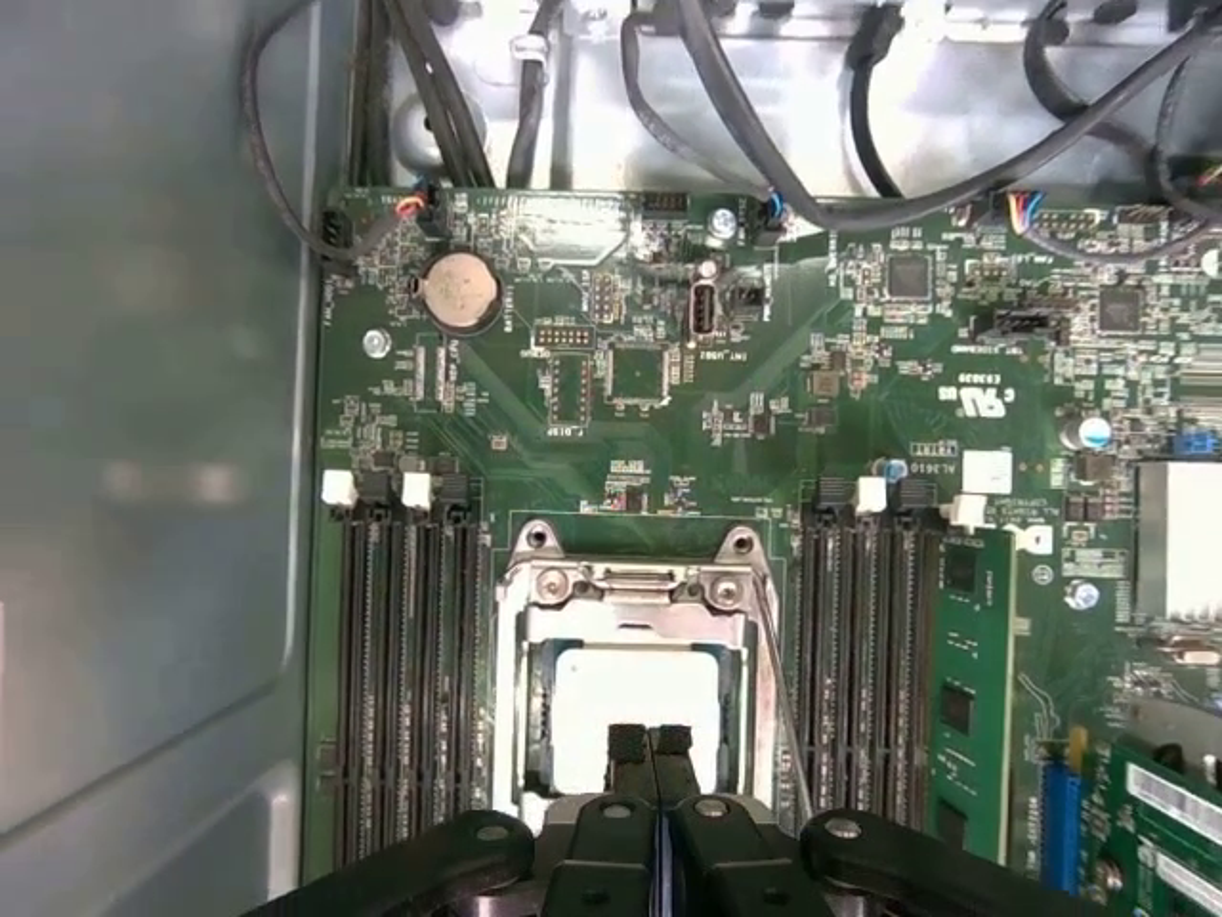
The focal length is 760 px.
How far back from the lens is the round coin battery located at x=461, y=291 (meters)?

0.203 meters.

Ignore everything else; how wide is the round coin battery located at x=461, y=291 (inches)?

0.9 inches.

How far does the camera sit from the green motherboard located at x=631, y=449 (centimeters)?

20.7 centimeters.

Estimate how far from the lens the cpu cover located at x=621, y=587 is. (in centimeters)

20.1 centimeters.

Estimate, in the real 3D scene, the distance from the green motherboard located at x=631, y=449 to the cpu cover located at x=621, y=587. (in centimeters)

3.7 centimeters.

